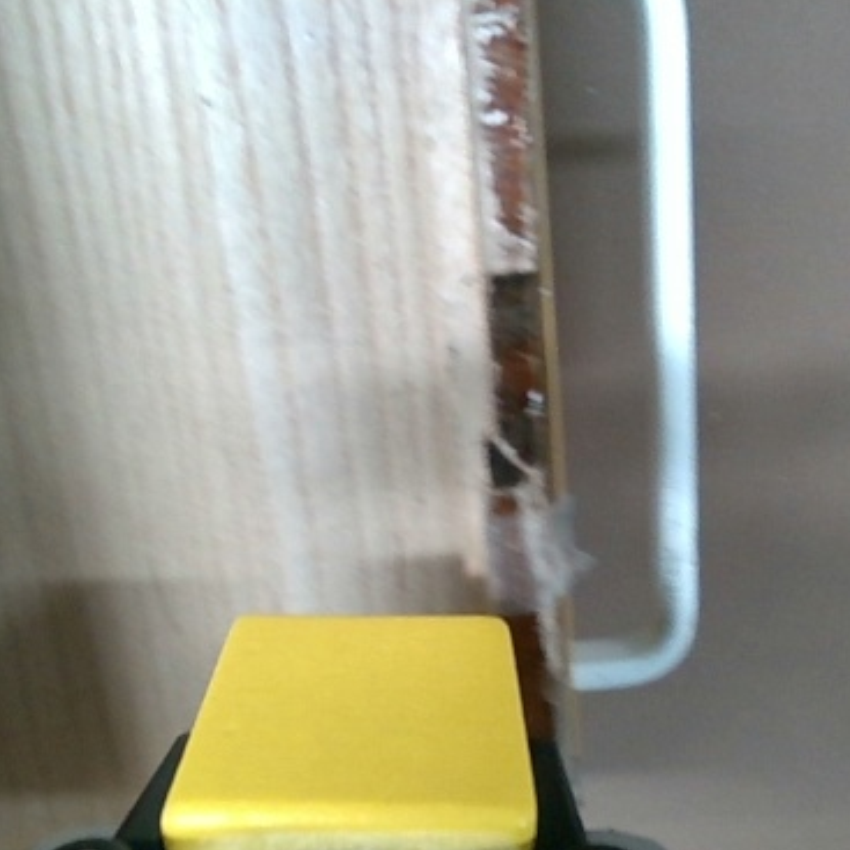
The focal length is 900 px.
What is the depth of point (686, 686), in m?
0.39
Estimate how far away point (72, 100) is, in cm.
21.0
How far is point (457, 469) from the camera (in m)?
0.23
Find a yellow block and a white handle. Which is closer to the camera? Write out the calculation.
Yellow block: at (350, 804), depth ≈ 11.8 cm
White handle: at (614, 661), depth ≈ 21.2 cm
Compare the depths: 11.8 < 21.2
Closer to the camera: yellow block
